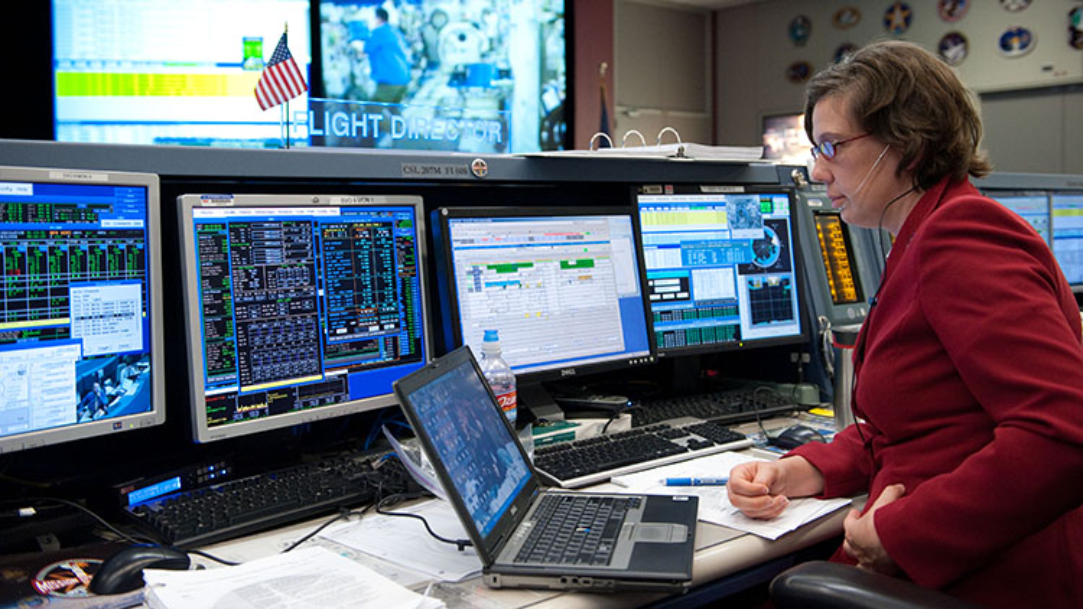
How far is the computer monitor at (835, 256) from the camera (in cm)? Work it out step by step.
Opposite edges: (820, 185), (843, 326)
True span across the view ≈ 34.4 cm
Span in pixels = √((843 - 820)² + (326 - 185)²) = 143 px
Focal length ≈ 900 px
Distance = focal length · true span / span in pixels = 900 · 34.4 / 143 = 216.5 cm
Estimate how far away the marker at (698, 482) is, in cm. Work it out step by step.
Opposite edges: (662, 482), (727, 482)
True span across the view ≈ 10.4 cm
Span in pixels = 727 - 662 = 65 px
Distance = focal length · true span / span in pixels = 900 · 10.4 / 65 = 144.0 cm
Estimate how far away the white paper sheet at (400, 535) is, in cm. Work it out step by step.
Opposite edges: (342, 523), (479, 574)
True span across the view ≈ 19.7 cm
Span in pixels = √((479 - 342)² + (574 - 523)²) = 146 px
Distance = focal length · true span / span in pixels = 900 · 19.7 / 146 = 121.4 cm
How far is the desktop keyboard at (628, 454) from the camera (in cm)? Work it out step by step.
Opposite edges: (539, 473), (742, 433)
True span across the view ≈ 35.7 cm
Span in pixels = √((742 - 539)² + (473 - 433)²) = 207 px
Distance = focal length · true span / span in pixels = 900 · 35.7 / 207 = 155.2 cm
